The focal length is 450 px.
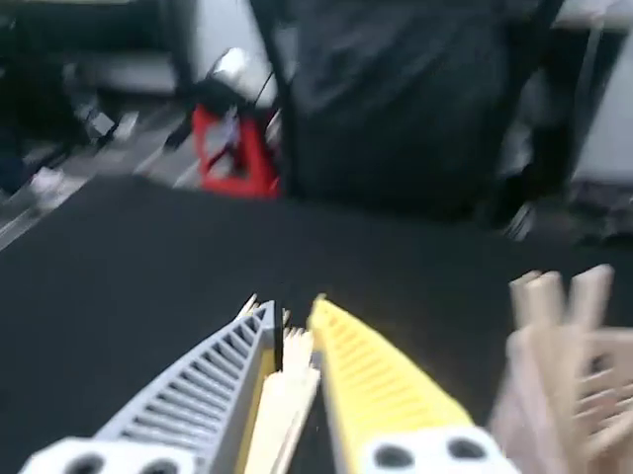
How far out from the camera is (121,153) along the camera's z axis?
2.003m

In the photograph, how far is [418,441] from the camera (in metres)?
0.074

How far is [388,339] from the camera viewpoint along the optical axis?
37.4 centimetres

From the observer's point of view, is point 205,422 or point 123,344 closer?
point 205,422

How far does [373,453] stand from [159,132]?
7.347ft

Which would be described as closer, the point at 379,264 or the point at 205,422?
the point at 205,422

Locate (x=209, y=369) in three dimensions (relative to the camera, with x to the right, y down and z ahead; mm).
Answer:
(-21, 29, 96)

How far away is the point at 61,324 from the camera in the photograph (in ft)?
1.312

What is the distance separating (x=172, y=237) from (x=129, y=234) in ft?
0.164

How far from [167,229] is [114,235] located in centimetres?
5.7

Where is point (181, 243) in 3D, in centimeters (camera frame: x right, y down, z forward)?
(-13.2, 1.3, 47.9)

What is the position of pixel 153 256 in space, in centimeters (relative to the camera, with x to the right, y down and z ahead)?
(-15.7, 2.6, 46.5)

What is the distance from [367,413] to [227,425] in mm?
26

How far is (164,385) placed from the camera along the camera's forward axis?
3.55 inches

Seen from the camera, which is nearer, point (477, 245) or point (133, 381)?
point (133, 381)

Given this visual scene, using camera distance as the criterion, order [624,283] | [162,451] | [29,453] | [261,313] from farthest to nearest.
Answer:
[624,283] → [29,453] → [261,313] → [162,451]

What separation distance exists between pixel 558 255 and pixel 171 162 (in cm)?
173.5

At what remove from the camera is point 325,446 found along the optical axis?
1.004 ft

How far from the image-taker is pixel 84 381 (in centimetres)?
35.4

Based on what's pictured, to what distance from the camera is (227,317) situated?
0.399 meters

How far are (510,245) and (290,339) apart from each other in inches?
9.68

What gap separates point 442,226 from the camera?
48.3 centimetres

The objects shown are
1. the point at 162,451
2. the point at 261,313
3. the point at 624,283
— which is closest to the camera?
the point at 162,451
